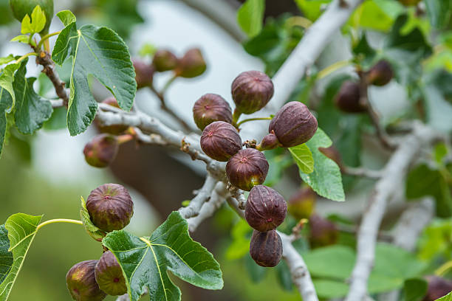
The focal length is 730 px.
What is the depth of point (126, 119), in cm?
77.4
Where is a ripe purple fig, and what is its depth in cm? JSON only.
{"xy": [110, 206], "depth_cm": 65.1}
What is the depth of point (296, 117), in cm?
67.1
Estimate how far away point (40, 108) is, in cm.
75.3
